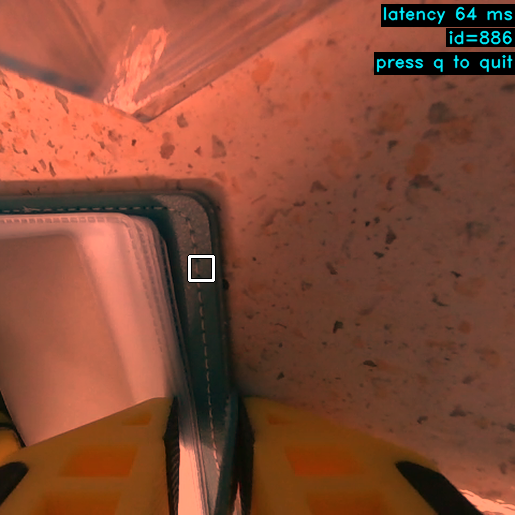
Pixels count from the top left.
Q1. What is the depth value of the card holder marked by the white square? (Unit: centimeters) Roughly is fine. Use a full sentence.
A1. The card holder marked by the white square has a depth from the camera of 8 centimeters.

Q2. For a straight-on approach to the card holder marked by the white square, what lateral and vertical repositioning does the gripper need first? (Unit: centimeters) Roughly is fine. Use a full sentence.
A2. The in-plane displacement between the gripper axis and the card holder marked by the white square amounts to 0 centimeters left and 4 centimeters up.

